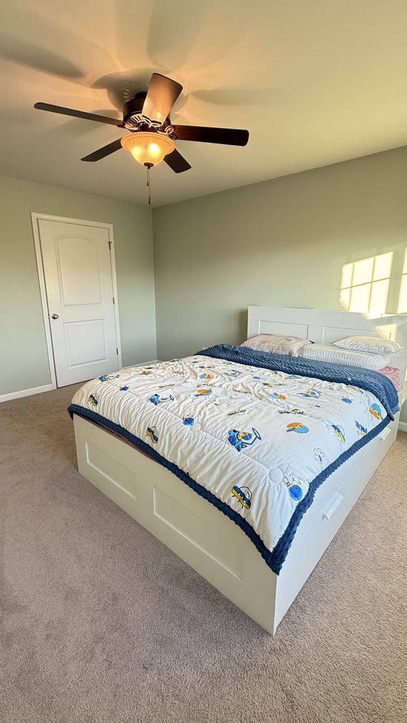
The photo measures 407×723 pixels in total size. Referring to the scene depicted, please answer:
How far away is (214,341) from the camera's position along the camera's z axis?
446 centimetres

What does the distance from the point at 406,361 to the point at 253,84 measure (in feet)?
7.79

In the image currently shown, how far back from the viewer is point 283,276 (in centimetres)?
358

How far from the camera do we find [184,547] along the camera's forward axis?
164 centimetres

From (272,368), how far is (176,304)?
101 inches

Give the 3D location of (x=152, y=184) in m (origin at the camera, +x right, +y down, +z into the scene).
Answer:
(-0.58, -2.03, 3.64)

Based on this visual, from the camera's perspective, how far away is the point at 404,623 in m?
1.38

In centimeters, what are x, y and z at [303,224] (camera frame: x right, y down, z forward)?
(105, -143, 332)

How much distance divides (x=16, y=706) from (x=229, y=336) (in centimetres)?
360

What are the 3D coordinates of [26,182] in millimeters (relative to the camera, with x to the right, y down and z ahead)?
(-1971, -1996, 3549)

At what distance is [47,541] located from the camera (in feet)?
5.98

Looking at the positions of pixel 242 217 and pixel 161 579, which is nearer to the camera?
pixel 161 579

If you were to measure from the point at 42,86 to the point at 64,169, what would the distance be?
1443 mm

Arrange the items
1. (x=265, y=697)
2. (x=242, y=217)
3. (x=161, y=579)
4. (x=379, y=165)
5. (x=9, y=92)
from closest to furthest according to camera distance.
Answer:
(x=265, y=697)
(x=161, y=579)
(x=9, y=92)
(x=379, y=165)
(x=242, y=217)

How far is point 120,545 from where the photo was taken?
178cm

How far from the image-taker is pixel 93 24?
1389 mm

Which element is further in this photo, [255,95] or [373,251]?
[373,251]

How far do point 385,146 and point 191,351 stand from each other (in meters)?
3.20

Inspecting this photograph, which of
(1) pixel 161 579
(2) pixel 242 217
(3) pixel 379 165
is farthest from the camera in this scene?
(2) pixel 242 217

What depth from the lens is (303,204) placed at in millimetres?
3290

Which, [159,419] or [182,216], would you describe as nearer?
[159,419]

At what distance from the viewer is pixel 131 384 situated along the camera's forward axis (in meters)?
2.18

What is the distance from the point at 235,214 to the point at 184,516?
345 centimetres
